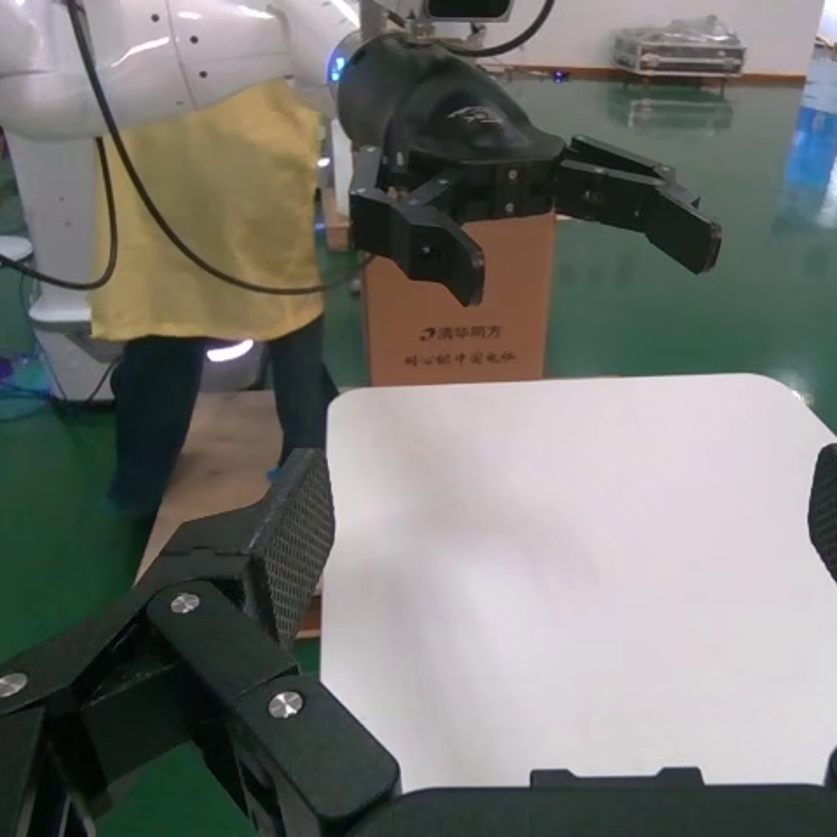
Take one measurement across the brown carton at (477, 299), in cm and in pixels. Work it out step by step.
True span ~ 39.8 cm
Opposite edges: (363, 304), (549, 296)
Span in the image = sqrt((549 - 363)**2 + (304 - 296)**2) = 186 px
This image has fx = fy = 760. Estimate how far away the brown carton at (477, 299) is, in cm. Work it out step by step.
Distance = focal length * true span / span in the image = 760 * 39.8 / 186 = 162.6 cm
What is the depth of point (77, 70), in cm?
51.4
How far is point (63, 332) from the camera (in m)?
1.973
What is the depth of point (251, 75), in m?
0.546
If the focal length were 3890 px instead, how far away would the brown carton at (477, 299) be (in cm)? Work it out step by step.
Distance = focal length * true span / span in the image = 3890 * 39.8 / 186 = 832.4 cm
